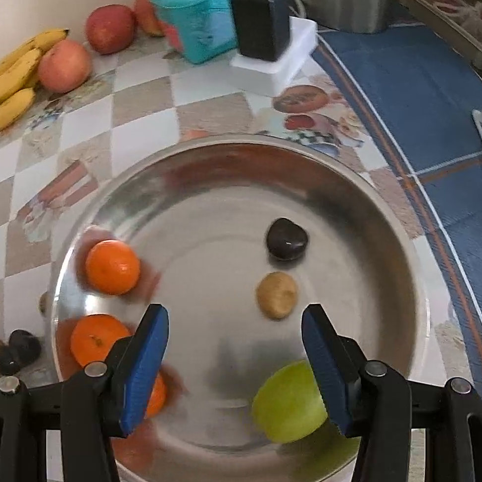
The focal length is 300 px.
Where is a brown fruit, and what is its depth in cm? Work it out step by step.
Location: (276, 294)
Edges: (277, 271), (277, 320)
Span in the image = 320 − 271 = 49 px
True span ≈ 2.8 cm
Distance = focal length × true span ÷ span in the image = 300 × 2.8 ÷ 49 = 17.1 cm
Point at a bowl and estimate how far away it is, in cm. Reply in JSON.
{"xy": [383, 210], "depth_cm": 16.5}
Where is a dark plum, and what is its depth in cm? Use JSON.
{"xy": [286, 240], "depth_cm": 18.3}
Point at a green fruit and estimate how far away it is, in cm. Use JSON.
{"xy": [286, 403], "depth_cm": 13.1}
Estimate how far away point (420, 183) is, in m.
0.20
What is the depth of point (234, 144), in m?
0.20
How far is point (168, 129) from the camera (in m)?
0.26
